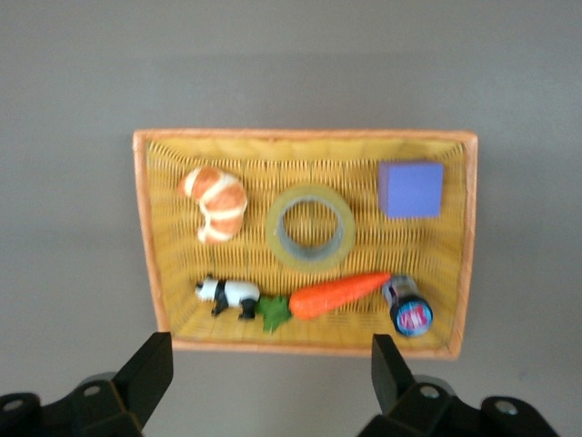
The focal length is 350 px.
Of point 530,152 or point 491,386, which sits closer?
point 530,152

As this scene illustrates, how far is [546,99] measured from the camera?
43.4 centimetres

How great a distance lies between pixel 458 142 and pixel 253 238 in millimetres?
286

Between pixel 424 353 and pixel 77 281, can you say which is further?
pixel 77 281

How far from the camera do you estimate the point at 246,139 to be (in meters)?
0.41

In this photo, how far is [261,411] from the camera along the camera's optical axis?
565 mm

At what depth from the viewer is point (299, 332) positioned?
0.48 m

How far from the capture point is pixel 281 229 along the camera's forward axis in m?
0.46

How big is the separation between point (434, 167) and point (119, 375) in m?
0.37

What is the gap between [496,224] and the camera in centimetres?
47.3

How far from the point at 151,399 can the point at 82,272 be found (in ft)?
1.54

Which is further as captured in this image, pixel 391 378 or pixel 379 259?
pixel 379 259

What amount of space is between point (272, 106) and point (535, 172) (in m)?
0.35

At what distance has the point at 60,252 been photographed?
51.6 centimetres

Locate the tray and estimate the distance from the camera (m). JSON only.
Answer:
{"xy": [464, 272], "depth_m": 0.421}

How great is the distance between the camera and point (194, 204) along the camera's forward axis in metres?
0.48

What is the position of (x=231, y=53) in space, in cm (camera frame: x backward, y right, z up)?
(-44.0, -7.8, 21.2)

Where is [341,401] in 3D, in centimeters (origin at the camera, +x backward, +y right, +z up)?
(-55.3, 7.5, -28.3)
